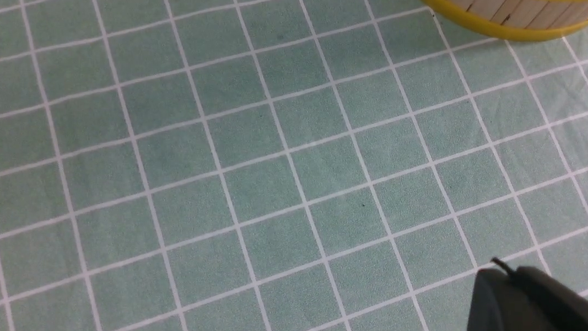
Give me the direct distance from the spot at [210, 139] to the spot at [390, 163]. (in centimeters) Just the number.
12.7
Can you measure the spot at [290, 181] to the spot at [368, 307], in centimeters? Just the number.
9.8
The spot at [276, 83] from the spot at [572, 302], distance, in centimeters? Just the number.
28.9
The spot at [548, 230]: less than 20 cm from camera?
No.
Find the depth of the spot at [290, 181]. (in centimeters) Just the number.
34.1
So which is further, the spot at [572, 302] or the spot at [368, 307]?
spot at [368, 307]
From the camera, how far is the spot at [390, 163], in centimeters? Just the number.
35.1
